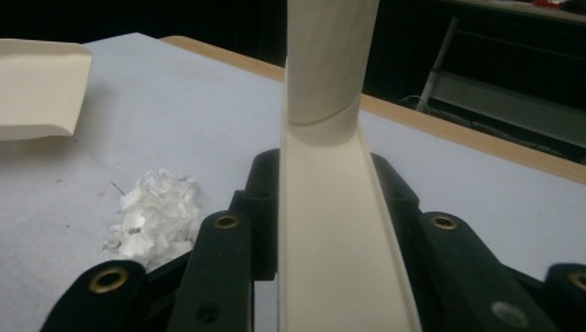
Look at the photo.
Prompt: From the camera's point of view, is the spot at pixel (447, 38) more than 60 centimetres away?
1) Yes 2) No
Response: 1

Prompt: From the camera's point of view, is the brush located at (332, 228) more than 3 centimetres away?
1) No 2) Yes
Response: 2

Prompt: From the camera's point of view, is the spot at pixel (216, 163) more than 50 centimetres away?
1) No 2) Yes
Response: 1

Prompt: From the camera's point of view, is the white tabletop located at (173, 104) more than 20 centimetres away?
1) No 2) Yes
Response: 2

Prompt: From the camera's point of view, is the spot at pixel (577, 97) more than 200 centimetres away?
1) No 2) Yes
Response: 1

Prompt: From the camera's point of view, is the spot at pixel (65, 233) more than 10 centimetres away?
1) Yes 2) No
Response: 1

